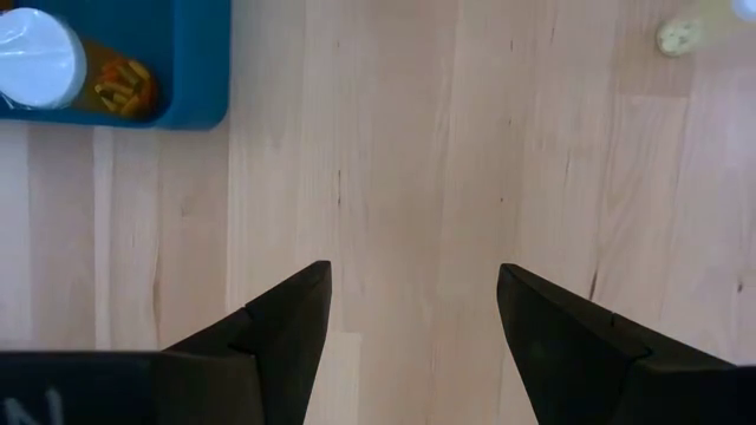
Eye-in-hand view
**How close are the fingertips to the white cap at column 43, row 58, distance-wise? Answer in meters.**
0.209 m

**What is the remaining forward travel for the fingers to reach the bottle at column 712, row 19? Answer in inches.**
4.5 in

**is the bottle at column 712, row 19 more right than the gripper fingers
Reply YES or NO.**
YES

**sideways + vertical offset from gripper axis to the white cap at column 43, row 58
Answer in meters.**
left by 0.172 m, then up by 0.065 m

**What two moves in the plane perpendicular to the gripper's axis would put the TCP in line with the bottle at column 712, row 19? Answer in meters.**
right by 0.154 m, then up by 0.083 m

